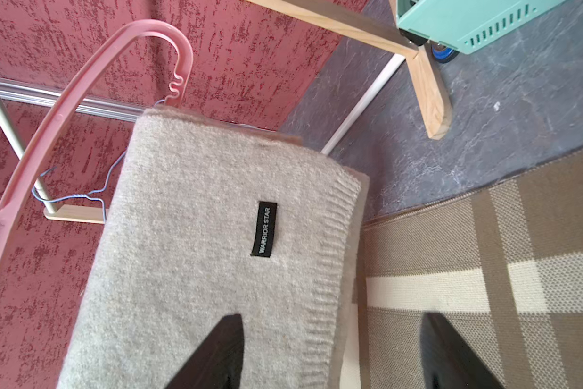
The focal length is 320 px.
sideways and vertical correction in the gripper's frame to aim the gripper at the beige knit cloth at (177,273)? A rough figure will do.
Left 132mm and down 123mm
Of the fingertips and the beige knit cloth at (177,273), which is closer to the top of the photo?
The beige knit cloth at (177,273)
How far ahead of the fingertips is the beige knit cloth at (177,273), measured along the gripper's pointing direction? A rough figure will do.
140mm
